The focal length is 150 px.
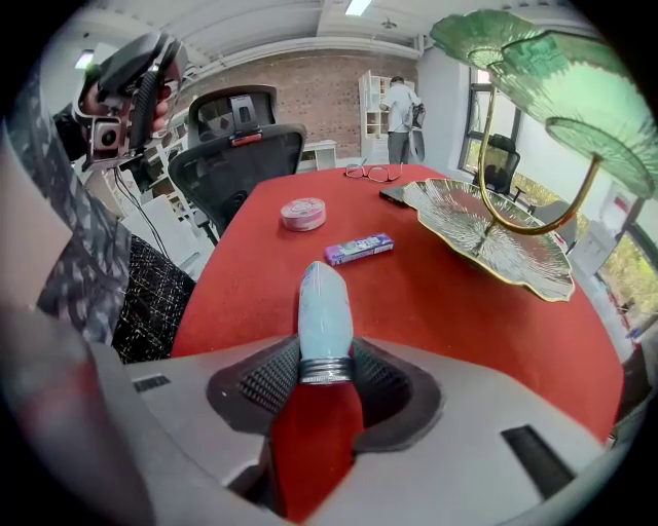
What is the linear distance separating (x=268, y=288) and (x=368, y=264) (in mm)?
109

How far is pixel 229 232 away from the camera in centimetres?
24.8

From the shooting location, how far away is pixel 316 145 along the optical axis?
2.23 m

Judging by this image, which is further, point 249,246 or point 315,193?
point 315,193

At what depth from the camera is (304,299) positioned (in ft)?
0.36

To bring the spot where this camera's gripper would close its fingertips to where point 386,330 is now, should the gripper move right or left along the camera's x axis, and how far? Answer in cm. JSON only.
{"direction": "right", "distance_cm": 5.3}

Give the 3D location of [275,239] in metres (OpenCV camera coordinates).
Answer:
(-0.076, -0.030, 0.217)

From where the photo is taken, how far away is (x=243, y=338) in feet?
0.39

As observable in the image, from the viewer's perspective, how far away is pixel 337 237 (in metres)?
0.21

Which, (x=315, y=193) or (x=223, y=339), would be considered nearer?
(x=223, y=339)

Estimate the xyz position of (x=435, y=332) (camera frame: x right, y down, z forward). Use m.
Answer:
(0.087, 0.058, 0.105)

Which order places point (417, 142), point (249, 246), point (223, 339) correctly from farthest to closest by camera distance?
point (417, 142) > point (249, 246) > point (223, 339)

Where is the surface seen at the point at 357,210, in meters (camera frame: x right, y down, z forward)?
(0.050, -0.087, 0.257)

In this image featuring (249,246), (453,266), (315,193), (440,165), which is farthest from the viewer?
(440,165)

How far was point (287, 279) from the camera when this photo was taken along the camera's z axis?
6.36 inches

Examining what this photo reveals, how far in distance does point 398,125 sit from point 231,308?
2.59m

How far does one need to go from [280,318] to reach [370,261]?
110 mm

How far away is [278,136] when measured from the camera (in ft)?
1.51

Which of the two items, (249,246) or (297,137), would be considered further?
(297,137)

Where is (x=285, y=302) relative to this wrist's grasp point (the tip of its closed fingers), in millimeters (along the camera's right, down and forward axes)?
(-33, -14, 35)

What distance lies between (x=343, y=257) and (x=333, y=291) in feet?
0.20

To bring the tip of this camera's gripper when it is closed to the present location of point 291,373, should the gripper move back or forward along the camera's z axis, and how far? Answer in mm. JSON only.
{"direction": "back", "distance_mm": 24}

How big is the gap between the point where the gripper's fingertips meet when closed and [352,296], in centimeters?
4.9

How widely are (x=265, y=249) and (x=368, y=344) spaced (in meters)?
0.17

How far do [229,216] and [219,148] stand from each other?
0.32 metres

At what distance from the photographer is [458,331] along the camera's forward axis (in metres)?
0.10

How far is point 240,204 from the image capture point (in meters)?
0.64
